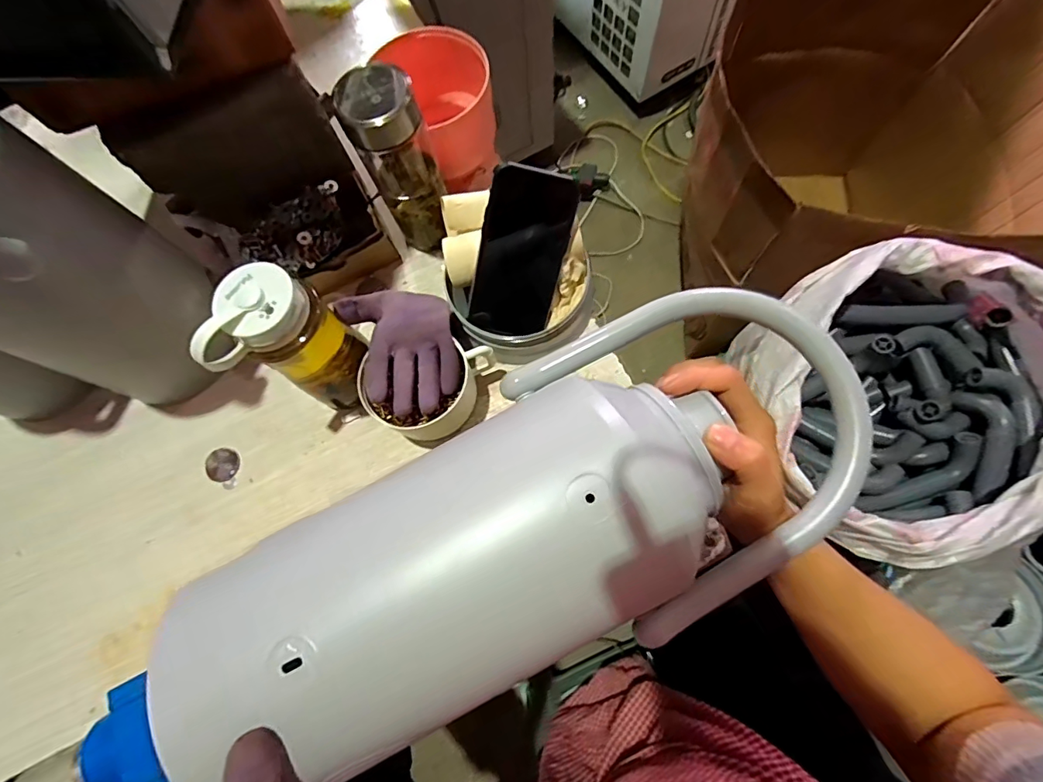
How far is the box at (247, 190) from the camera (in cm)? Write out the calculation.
Edge pixels: (226, 83), (326, 294)
Real span across the line of sight ≈ 24.8 cm
Span in the image = √((326 - 226)² + (294 - 83)²) = 233 px
Focal length ≈ 470 px
Depth = focal length · real span / span in the image = 470 · 24.8 / 233 = 50.0 cm
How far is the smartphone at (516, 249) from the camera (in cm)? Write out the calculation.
Edge pixels: (541, 169), (503, 335)
Real span across the line of sight ≈ 17.2 cm
Span in the image = √((541 - 503)² + (335 - 169)²) = 170 px
Depth = focal length · real span / span in the image = 470 · 17.2 / 170 = 47.6 cm
